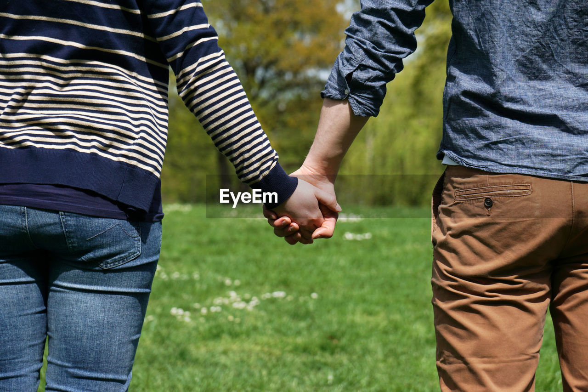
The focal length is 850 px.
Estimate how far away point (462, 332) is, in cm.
138.5
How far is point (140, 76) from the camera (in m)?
1.349
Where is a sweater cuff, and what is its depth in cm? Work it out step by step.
Position in the image: (277, 184)
Endpoints: (251, 184), (296, 186)
Size in pixels = sqrt((296 - 251)^2 + (186 - 184)^2) = 45 px
Actual size: about 7.8 cm
Depth = focal length * actual size / size in pixels = 850 * 7.8 / 45 = 147.3 cm
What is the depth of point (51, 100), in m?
1.299
